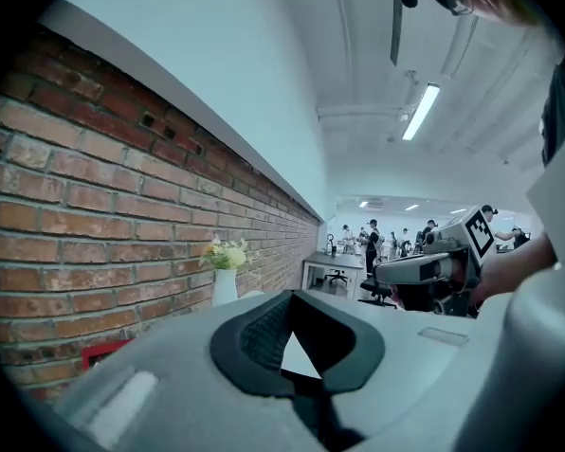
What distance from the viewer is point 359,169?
2.802 m

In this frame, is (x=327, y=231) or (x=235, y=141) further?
(x=327, y=231)

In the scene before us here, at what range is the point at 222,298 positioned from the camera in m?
0.425

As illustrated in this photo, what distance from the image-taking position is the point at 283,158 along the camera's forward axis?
770mm

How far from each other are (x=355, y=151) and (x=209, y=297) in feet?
12.038

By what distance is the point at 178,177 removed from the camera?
38.0cm

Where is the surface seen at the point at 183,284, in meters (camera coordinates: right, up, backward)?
(-0.339, -0.202, -0.418)

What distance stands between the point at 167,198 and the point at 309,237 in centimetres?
208.2

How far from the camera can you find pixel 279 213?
1114 millimetres

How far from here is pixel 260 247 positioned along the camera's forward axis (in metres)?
0.886

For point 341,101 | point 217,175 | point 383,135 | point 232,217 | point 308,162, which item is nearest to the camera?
point 217,175

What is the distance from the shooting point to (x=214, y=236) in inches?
21.57

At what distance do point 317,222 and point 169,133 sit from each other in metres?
2.775

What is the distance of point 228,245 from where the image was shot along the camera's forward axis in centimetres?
45.8

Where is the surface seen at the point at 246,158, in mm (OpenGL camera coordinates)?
(-160, 299, -590)

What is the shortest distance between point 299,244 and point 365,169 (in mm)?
2438

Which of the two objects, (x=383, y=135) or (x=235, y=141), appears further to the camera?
(x=383, y=135)

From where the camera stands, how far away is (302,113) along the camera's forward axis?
104.0cm

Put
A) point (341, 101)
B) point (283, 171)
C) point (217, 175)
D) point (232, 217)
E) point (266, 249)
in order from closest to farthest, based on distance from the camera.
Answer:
1. point (217, 175)
2. point (232, 217)
3. point (283, 171)
4. point (266, 249)
5. point (341, 101)

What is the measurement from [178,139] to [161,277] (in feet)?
1.394

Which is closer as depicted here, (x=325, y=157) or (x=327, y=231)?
(x=325, y=157)

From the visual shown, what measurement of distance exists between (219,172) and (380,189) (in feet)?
10.450

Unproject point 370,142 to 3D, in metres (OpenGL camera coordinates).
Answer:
(1.794, 1.716, -2.384)
